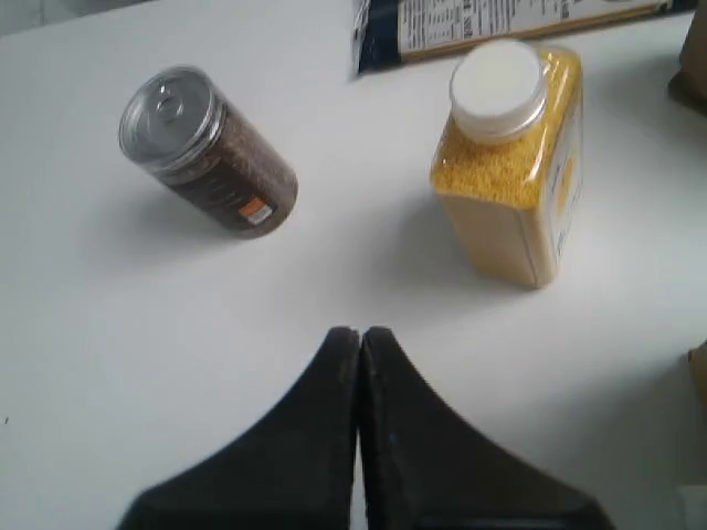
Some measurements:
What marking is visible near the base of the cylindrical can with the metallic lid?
There is a small orange and white label patch near the base of the can.
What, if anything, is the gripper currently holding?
Nothing.
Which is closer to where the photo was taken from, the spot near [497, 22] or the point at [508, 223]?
point at [508, 223]
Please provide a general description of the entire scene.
A dark gripper extends from the bottom of the view over a white surface. A dark cylindrical can with a metallic lid and a container of yellow contents with a white cap stand on the surface. A packet with a printed label lies at the top, and brown objects are partly visible along the right edge.
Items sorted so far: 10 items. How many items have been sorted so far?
10 items.
